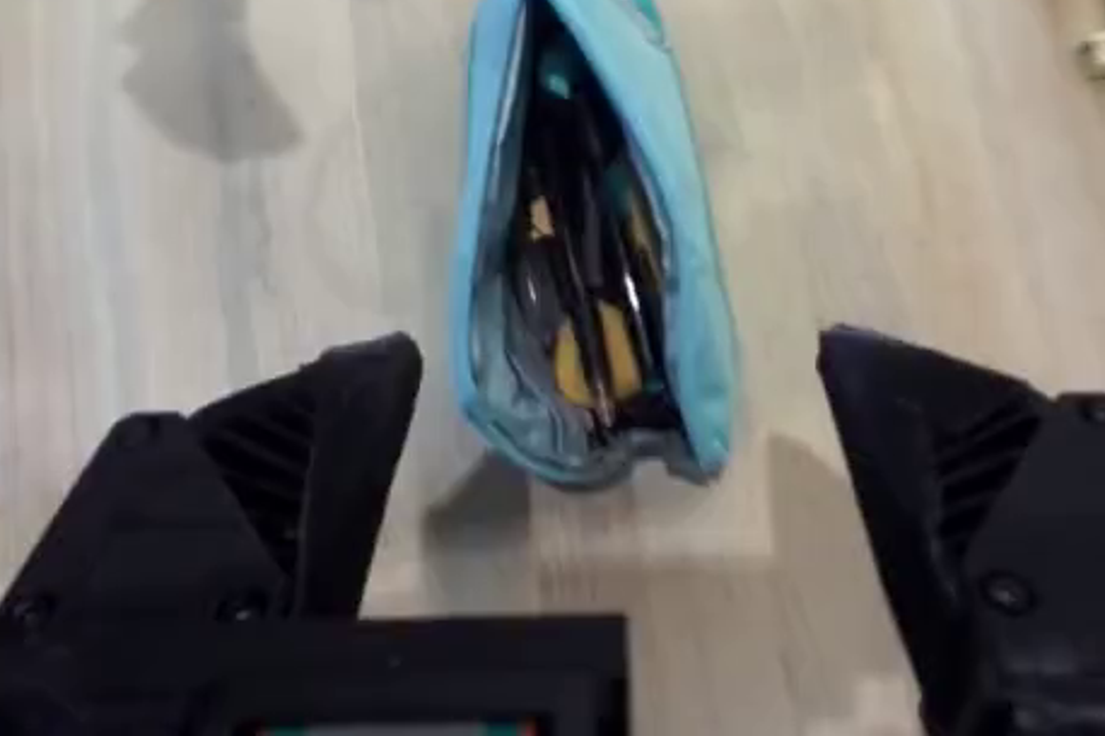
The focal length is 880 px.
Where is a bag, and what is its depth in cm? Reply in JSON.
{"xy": [594, 358], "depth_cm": 34.1}
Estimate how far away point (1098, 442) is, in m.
0.132
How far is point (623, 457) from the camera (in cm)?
32.6
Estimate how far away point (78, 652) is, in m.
0.103
